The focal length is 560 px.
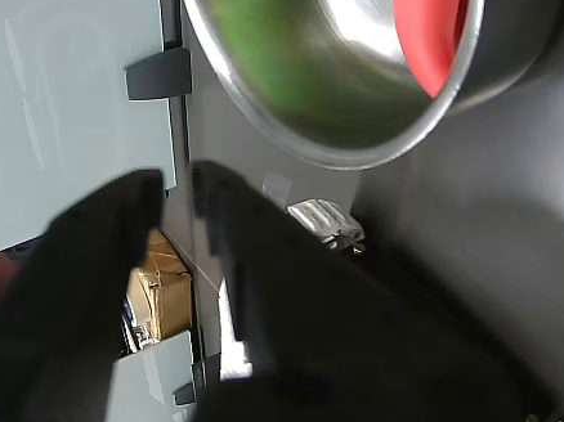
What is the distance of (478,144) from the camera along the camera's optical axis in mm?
301

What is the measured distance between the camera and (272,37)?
328 mm

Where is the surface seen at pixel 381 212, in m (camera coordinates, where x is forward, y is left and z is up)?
(0.392, -0.071, -0.001)

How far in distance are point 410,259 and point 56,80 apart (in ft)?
1.24

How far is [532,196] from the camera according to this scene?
28.1cm

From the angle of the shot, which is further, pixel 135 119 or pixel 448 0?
pixel 135 119

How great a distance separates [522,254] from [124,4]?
433 mm

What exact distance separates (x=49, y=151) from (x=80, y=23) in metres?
0.14

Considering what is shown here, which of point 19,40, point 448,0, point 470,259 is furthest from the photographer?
point 19,40

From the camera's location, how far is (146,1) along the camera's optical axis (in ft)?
1.71

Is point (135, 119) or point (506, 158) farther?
point (135, 119)

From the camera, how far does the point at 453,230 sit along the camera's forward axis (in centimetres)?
34.1

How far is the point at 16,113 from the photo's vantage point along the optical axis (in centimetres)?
50.6

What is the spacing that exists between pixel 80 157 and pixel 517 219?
455 mm

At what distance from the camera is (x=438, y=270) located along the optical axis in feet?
1.19

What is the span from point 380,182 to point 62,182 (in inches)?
14.35

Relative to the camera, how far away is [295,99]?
0.31 meters

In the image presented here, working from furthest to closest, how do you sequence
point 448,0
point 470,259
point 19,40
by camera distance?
point 19,40 > point 470,259 > point 448,0

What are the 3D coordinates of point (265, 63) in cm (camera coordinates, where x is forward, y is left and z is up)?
(31.9, 0.8, 8.7)

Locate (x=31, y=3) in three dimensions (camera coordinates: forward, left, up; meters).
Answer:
(0.457, 0.232, 0.202)

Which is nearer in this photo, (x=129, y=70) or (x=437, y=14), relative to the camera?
(x=437, y=14)

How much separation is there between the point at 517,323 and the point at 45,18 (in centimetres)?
47.9

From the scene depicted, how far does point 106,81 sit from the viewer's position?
0.55 m
